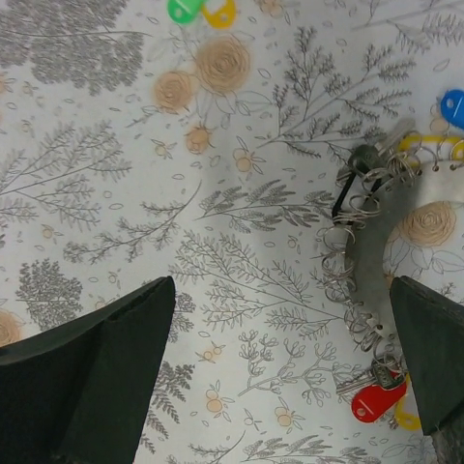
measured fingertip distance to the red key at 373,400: 18.8 centimeters
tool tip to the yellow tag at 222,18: 21.0 centimeters
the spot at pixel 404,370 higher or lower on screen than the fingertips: lower
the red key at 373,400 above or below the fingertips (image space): below
